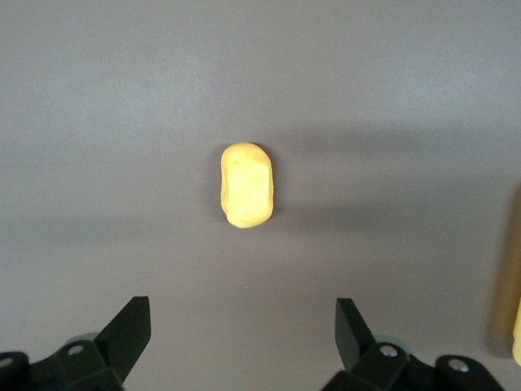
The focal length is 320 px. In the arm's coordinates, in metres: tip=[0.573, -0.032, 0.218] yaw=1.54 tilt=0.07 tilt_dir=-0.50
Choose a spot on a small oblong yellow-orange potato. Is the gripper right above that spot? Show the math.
Small oblong yellow-orange potato: at (247, 186)
Where the gripper would land: (260, 225)
Error right in the image ≈ -0.010 m
Error up in the image ≈ 0.051 m
Image right, in the arm's axes = (cos(yaw), sin(yaw)) = (cos(1.54), sin(1.54)) = (0.031, 1.000)
Image up, in the arm's axes = (-sin(yaw), cos(yaw)) = (-1.000, 0.031)
Move = error right × image right + error up × image up = -0.010 × (0.031, 1.000) + 0.051 × (-1.000, 0.031) = (-0.051, -0.008) m
Goal = tip + move = (0.573, -0.032) + (-0.051, -0.008) = (0.522, -0.040) m
Length of the move = √((-0.051)² + (-0.008)²) = 0.052 m
Lined up (within 0.02 m)? 0.052 ≥ 0.02, so no
